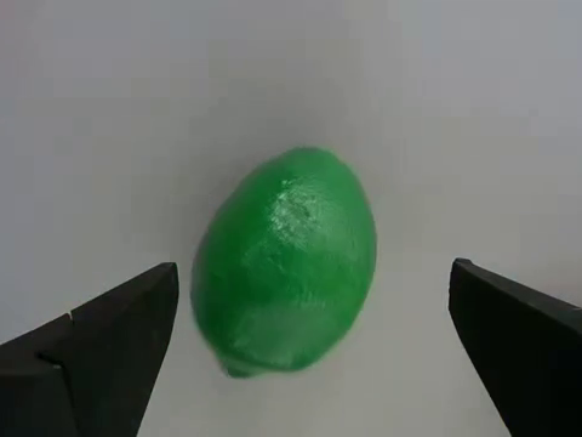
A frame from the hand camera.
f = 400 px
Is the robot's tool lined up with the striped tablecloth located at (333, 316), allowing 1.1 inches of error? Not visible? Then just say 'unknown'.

unknown

